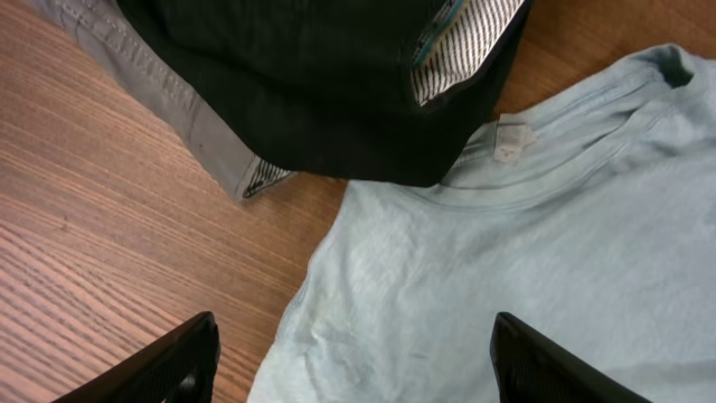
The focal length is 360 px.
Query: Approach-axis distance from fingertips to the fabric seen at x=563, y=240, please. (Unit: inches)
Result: 5.4
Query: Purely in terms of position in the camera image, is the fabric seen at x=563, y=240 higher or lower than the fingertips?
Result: higher
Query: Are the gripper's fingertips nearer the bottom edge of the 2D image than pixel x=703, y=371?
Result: no
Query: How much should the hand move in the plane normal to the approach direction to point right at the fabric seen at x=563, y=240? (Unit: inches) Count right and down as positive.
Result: (5.4, 2.2)
